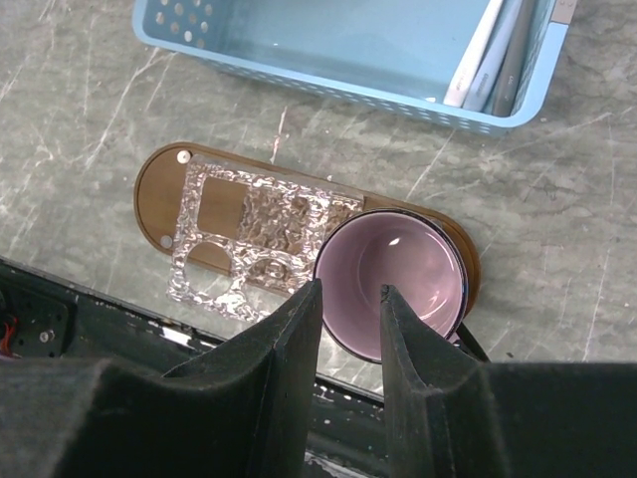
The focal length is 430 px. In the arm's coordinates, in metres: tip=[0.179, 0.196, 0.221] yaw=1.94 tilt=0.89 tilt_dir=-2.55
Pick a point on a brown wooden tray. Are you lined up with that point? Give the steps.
Brown wooden tray: pixel (159, 184)
Going straight down, the gripper lands at: (422, 260)
Error right in the picture ≈ -0.231 m
Error up in the picture ≈ 0.062 m
Picture right, in the arm's axes = (cos(yaw), sin(yaw)) = (cos(1.94), sin(1.94)) = (-0.361, 0.933)
Picture up, in the arm's axes = (-sin(yaw), cos(yaw)) = (-0.933, -0.361)
Move = error right × picture right + error up × picture up = -0.231 × (-0.361, 0.933) + 0.062 × (-0.933, -0.361) = (0.026, -0.238) m
Goal = tip + move = (0.179, 0.196) + (0.026, -0.238) = (0.205, -0.042) m
Length of the move = √(0.026² + (-0.238)²) = 0.239 m
Lined up (within 0.02 m)? 0.239 ≥ 0.02, so no
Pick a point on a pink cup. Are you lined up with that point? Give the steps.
Pink cup: pixel (387, 248)
Going straight down, the gripper lands at: (422, 260)
Error right in the picture ≈ -0.025 m
Error up in the picture ≈ 0.008 m
Picture right, in the arm's axes = (cos(yaw), sin(yaw)) = (cos(1.94), sin(1.94)) = (-0.361, 0.933)
Picture up, in the arm's axes = (-sin(yaw), cos(yaw)) = (-0.933, -0.361)
Move = error right × picture right + error up × picture up = -0.025 × (-0.361, 0.933) + 0.008 × (-0.933, -0.361) = (0.002, -0.026) m
Goal = tip + move = (0.179, 0.196) + (0.002, -0.026) = (0.181, 0.170) m
Length of the move = √(0.002² + (-0.026)²) = 0.026 m
Lined up (within 0.02 m)? 0.026 ≥ 0.02, so no
